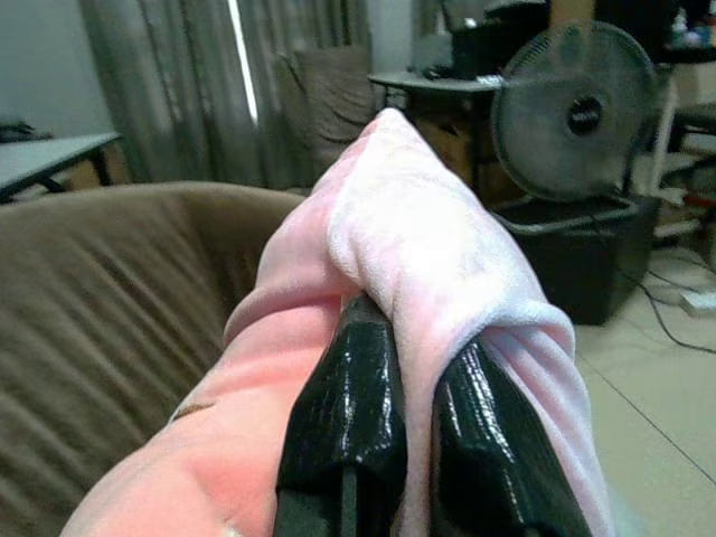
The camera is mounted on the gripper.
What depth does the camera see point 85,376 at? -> 50.6 cm.
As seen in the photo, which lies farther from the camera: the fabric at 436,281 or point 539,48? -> Point 539,48.
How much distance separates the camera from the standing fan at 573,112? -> 121.4 cm.
